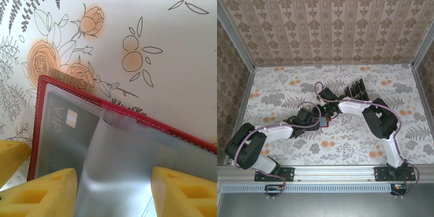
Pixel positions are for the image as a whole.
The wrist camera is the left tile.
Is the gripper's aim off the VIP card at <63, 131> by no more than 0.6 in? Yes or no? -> No.
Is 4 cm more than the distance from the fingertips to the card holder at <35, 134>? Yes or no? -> No.
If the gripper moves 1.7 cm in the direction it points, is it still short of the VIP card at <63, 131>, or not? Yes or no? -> Yes.
